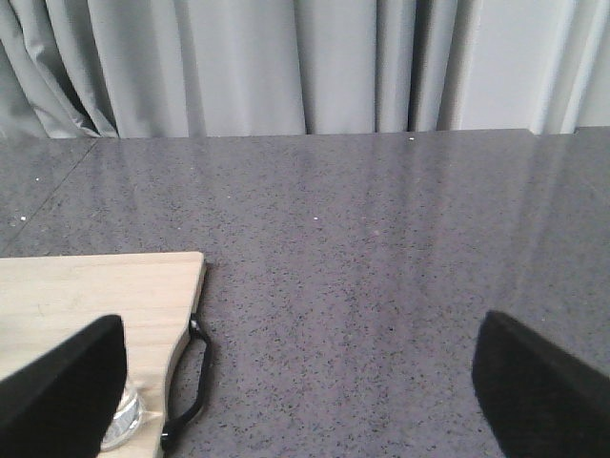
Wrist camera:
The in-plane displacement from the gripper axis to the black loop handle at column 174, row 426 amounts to 8.5 centimetres to the left and 16.1 centimetres down.
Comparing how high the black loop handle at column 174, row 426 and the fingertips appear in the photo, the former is lower.
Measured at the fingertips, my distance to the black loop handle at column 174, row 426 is 22.9 centimetres.
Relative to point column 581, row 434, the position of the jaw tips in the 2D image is higher.
